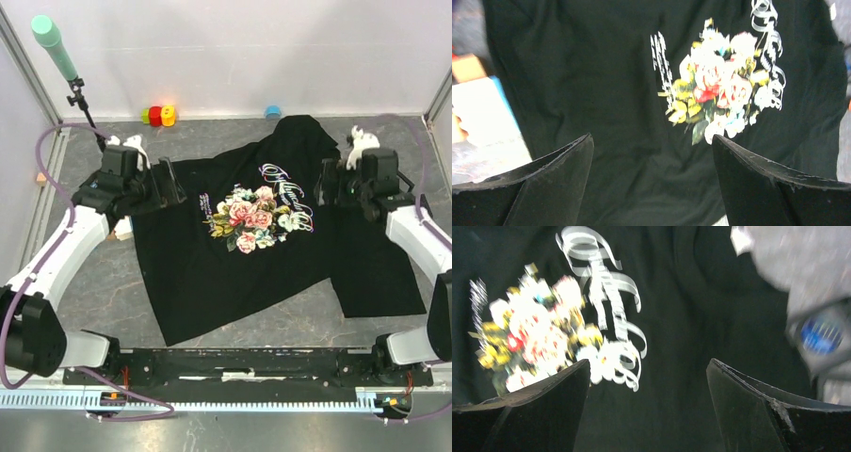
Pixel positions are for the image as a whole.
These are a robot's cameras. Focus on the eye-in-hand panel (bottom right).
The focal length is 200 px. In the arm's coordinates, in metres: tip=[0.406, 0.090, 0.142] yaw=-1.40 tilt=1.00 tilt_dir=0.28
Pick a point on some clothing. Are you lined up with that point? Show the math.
Clothing: at (687, 319)
Where the gripper would land, going straight down: (665, 361)
Gap right in the picture ≈ 0.030 m
Gap up in the picture ≈ 0.054 m
Picture right, in the arm's axes = (cos(yaw), sin(yaw)) = (cos(-1.40), sin(-1.40)) = (0.170, -0.985)
Picture up, in the arm's axes = (-sin(yaw), cos(yaw)) = (0.985, 0.170)
Move = gap right × picture right + gap up × picture up = 0.030 × (0.170, -0.985) + 0.054 × (0.985, 0.170) = (0.058, -0.020) m
New position = tip + move = (0.406, 0.090) + (0.058, -0.020) = (0.464, 0.070) m
Length of the move = √(0.058² + (-0.020)²) = 0.061 m
Lined up (within 0.02 m)? 0.061 ≥ 0.02, so no
